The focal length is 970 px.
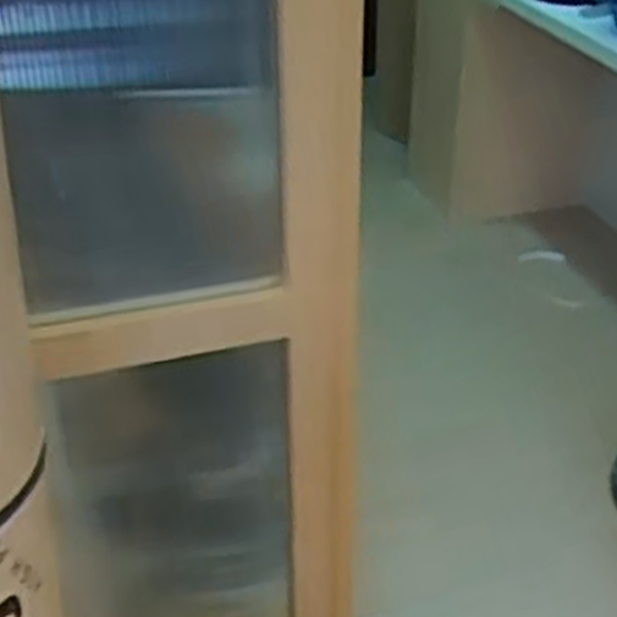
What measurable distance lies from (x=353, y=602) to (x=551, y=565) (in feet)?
1.309

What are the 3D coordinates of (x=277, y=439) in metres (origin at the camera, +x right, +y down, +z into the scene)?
(-0.046, 0.203, 1.531)

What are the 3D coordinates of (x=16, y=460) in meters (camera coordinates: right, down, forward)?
(-0.192, 0.100, 0.666)

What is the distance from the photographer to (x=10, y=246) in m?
0.658

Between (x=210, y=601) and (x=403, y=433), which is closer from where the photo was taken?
(x=210, y=601)

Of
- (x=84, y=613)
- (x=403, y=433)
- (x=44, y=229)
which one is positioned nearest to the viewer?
(x=44, y=229)

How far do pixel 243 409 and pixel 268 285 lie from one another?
426 millimetres

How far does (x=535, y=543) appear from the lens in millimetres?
1804

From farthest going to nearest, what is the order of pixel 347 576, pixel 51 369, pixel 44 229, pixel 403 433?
1. pixel 403 433
2. pixel 347 576
3. pixel 51 369
4. pixel 44 229

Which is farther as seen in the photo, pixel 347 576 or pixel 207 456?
pixel 347 576

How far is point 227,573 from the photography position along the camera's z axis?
1.513 meters

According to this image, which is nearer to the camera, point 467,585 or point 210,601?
point 210,601

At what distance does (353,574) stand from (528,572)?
34.8 centimetres

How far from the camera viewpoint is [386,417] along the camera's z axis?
75.29 inches

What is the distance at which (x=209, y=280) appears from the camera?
3.417 feet

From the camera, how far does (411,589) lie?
66.58 inches

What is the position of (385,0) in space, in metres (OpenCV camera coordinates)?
(0.194, -0.775, 2.424)

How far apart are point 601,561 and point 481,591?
0.244m

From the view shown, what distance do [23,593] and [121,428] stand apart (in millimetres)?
925

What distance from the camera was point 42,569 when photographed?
2.372 feet

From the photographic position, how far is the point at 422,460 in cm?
201.3

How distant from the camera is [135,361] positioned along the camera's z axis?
1010 millimetres

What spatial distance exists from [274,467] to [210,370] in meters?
0.275
